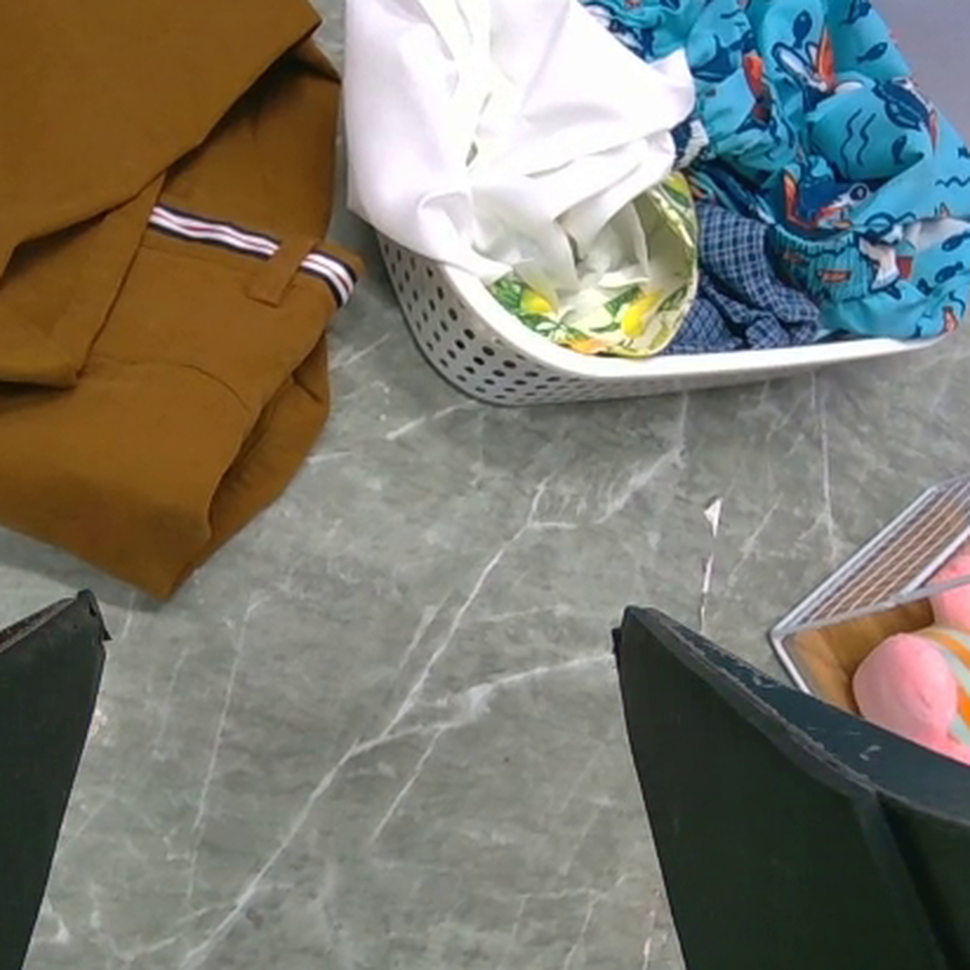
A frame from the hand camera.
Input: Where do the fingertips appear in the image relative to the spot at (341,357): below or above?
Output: below
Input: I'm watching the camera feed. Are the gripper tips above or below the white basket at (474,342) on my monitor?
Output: below
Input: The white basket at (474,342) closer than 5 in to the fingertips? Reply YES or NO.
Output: NO
